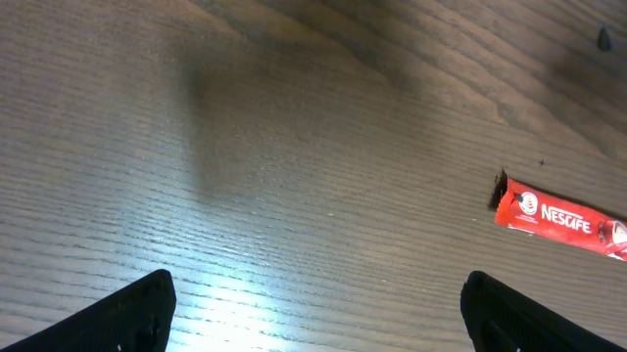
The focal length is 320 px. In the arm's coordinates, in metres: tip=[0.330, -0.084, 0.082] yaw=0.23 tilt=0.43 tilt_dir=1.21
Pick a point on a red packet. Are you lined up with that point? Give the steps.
Red packet: pixel (532, 211)
Spot straight below the gripper: (274, 217)
Gap right in the picture: about 0.181 m
Gap up in the picture: about -0.003 m
Picture right, in the arm's axes = (cos(yaw), sin(yaw)) = (cos(0.23), sin(0.23)) = (0.974, 0.228)
Picture up, in the arm's axes = (-sin(yaw), cos(yaw)) = (-0.228, 0.974)
Move = gap right * picture right + gap up * picture up = 0.181 * (0.974, 0.228) + (-0.003) * (-0.228, 0.974) = (0.177, 0.038) m
Goal = tip + move = (0.330, -0.084) + (0.177, 0.038) = (0.507, -0.046) m
Length of the move = sqrt(0.177^2 + 0.038^2) = 0.181 m
Lined up (within 0.02 m)? 0.181 >= 0.02, so no
